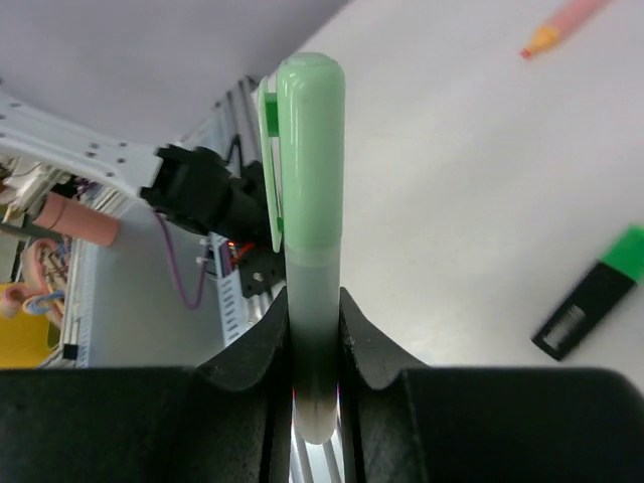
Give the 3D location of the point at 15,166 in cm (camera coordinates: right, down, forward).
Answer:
(-90.1, -22.5, 115.1)

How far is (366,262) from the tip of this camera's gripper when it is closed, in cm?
25.9

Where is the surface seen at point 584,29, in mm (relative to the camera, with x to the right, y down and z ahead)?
(233, -188, 344)

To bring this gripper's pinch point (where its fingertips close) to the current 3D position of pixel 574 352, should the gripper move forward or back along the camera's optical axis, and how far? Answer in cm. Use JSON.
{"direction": "forward", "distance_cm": 12.2}

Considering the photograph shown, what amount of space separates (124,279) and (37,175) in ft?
2.275

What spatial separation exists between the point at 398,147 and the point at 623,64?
19.9 centimetres

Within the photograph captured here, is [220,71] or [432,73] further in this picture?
[220,71]

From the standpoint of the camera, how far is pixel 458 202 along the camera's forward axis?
0.362 m

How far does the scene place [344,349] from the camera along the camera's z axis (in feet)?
0.311

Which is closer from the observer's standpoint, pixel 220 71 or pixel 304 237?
pixel 304 237

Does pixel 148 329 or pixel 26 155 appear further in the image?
pixel 148 329

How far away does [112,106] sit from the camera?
2.197 feet

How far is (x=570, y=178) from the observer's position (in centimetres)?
31.0

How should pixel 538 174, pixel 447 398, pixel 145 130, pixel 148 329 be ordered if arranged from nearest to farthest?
pixel 447 398, pixel 538 174, pixel 148 329, pixel 145 130

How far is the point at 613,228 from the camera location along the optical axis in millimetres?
281

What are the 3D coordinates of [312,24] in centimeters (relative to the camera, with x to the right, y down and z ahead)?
(-1.3, -35.9, 64.3)

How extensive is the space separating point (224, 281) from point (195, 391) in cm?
50.7

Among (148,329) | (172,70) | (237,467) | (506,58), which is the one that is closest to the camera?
(237,467)

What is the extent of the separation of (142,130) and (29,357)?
42.02 inches

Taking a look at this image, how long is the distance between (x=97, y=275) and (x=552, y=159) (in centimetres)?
79.6

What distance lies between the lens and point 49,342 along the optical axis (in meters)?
1.373

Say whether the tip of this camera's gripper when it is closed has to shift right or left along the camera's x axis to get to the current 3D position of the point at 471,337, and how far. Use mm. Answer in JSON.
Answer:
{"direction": "right", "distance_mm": 124}

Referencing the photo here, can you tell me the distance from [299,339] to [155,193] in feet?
1.135

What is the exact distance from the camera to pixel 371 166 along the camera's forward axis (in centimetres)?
44.1

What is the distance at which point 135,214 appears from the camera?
767 mm

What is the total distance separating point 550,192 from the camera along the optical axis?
0.316m

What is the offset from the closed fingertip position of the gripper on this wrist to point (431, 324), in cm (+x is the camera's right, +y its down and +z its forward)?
(9.8, 5.0, 19.1)
